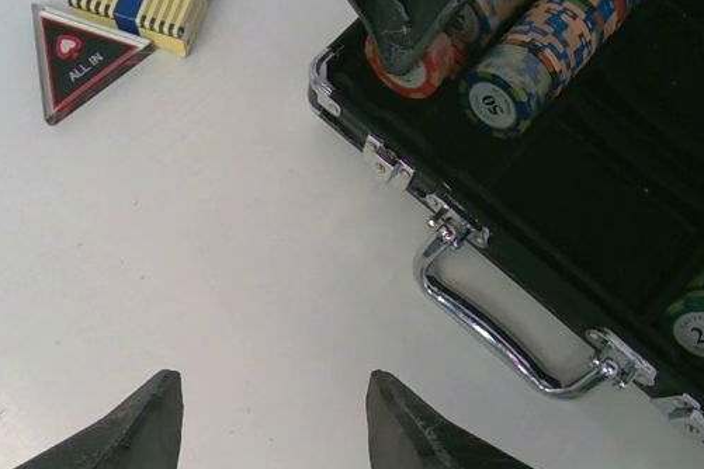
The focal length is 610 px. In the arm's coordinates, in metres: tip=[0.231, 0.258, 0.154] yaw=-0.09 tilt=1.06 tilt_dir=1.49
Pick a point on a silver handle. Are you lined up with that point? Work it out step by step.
Silver handle: pixel (617, 368)
Where the gripper would land if lowered vertically: (281, 399)
Error right in the picture: about 0.149 m
Error up in the picture: about 0.012 m
Picture right, in the arm's axes = (cos(yaw), sin(yaw)) = (cos(-0.09), sin(-0.09)) = (0.996, -0.090)
Picture up, in the arm's axes = (-sin(yaw), cos(yaw)) = (0.090, 0.996)
Move = error right * picture right + error up * picture up = 0.149 * (0.996, -0.090) + 0.012 * (0.090, 0.996) = (0.149, -0.001) m
Target = tip + move = (0.231, 0.258) + (0.149, -0.001) = (0.380, 0.257) m
Distance to move = sqrt(0.149^2 + (-0.001)^2) = 0.149 m
Lined up (within 0.02 m)? 0.149 >= 0.02, so no
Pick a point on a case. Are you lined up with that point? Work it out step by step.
Case: pixel (663, 138)
Where the gripper would land if lowered vertically: (281, 399)
Error right in the picture: about 0.196 m
Error up in the picture: about 0.132 m
Picture right, in the arm's axes = (cos(yaw), sin(yaw)) = (cos(-0.09), sin(-0.09)) = (0.996, -0.090)
Picture up, in the arm's axes = (-sin(yaw), cos(yaw)) = (0.090, 0.996)
Move = error right * picture right + error up * picture up = 0.196 * (0.996, -0.090) + 0.132 * (0.090, 0.996) = (0.207, 0.114) m
Target = tip + move = (0.231, 0.258) + (0.207, 0.114) = (0.438, 0.372) m
Distance to move = sqrt(0.207^2 + 0.114^2) = 0.236 m
Lined up (within 0.02 m)? 0.236 >= 0.02, so no
